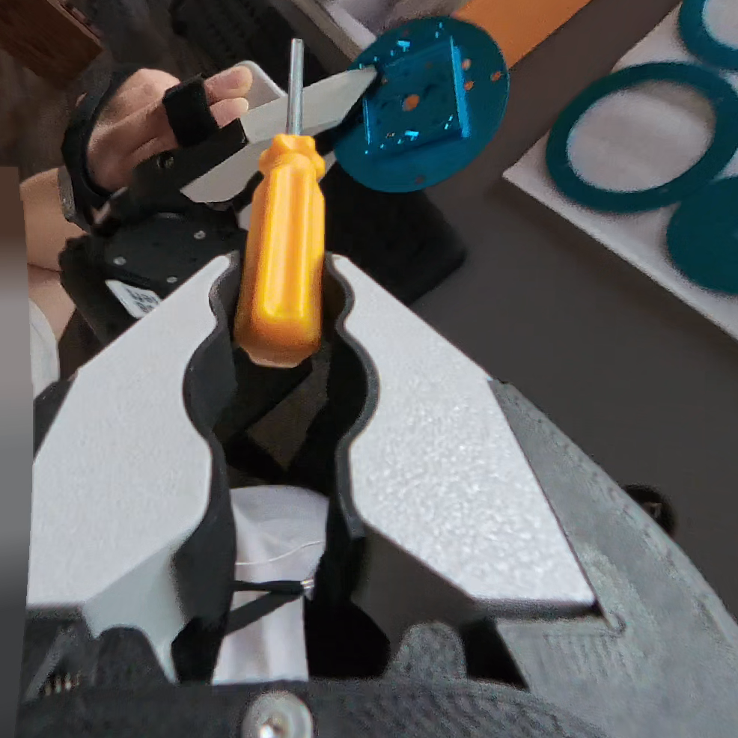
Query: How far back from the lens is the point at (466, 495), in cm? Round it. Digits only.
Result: 8
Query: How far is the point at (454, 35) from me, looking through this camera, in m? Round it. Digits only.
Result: 0.25
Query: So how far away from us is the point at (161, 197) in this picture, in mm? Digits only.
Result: 256
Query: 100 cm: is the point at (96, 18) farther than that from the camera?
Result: yes
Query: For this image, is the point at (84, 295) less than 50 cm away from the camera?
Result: yes
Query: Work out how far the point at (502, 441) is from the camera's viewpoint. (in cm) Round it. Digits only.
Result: 9
